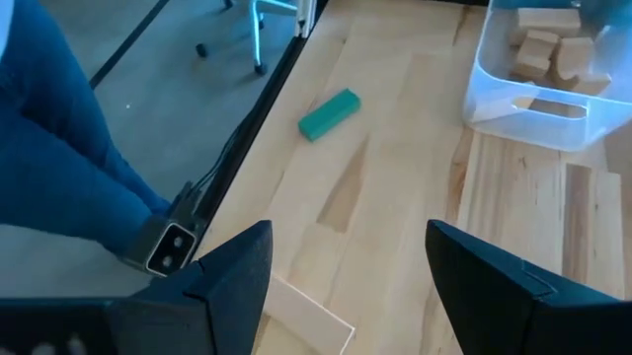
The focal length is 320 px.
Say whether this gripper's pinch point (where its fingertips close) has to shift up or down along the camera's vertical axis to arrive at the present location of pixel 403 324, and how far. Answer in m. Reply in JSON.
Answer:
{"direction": "down", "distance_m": 0.102}

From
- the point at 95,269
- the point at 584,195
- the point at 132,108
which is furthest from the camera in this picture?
the point at 132,108

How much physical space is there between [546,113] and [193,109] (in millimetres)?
1475

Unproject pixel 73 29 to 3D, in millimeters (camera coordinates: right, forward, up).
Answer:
(-1520, 1931, 906)

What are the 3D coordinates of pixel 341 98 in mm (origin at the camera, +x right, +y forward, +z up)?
(21, 362, 90)

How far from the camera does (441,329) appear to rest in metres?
0.26

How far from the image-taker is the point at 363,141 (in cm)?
34.7

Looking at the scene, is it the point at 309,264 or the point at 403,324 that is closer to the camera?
the point at 403,324

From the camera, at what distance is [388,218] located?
0.999 ft

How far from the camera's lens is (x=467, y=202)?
30.2cm

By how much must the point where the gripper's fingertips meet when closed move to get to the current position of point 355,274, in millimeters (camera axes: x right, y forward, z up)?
(18, 175, -68)

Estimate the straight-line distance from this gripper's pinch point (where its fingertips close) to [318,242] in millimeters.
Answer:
197

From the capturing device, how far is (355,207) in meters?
0.31

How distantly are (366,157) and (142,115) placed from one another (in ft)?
4.95

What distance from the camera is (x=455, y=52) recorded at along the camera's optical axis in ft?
1.28

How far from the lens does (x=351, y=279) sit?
0.927 ft

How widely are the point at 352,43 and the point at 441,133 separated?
0.573ft

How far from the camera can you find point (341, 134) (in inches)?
13.96

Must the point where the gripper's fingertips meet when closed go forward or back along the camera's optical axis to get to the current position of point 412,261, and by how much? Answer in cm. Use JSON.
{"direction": "forward", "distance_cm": 17.4}

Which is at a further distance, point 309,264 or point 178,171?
point 178,171

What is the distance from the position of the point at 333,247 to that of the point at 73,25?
2.48 m

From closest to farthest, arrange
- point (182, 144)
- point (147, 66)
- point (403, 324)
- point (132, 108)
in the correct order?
1. point (403, 324)
2. point (182, 144)
3. point (132, 108)
4. point (147, 66)

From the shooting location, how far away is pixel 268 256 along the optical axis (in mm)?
98

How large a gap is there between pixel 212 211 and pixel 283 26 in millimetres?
1546

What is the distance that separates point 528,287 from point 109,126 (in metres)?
1.81

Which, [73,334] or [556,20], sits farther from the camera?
[556,20]

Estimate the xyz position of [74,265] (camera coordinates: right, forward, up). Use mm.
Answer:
(-950, 1212, -338)
